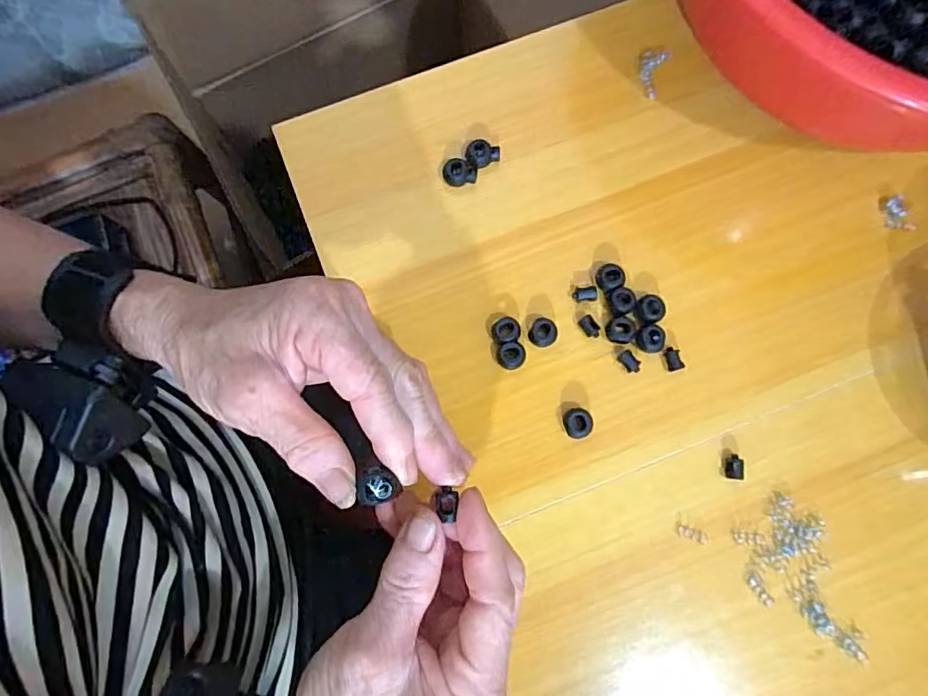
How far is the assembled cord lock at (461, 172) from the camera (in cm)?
36.0
